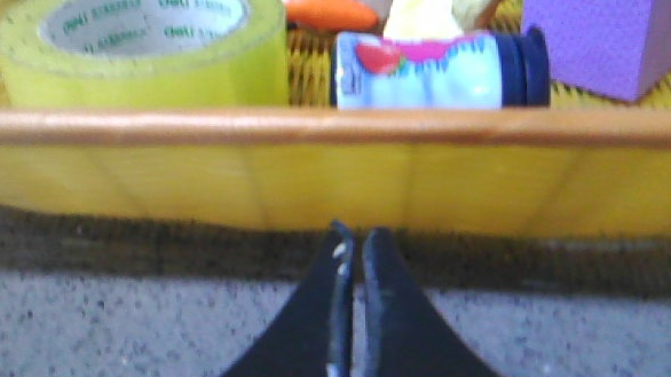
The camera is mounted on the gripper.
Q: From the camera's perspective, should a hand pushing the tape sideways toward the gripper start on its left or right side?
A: left
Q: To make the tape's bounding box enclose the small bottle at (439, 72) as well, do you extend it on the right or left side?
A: right
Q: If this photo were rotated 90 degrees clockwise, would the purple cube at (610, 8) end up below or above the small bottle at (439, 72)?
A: below
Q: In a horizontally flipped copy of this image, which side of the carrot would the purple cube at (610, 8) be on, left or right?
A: left
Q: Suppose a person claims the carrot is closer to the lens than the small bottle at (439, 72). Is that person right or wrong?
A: wrong
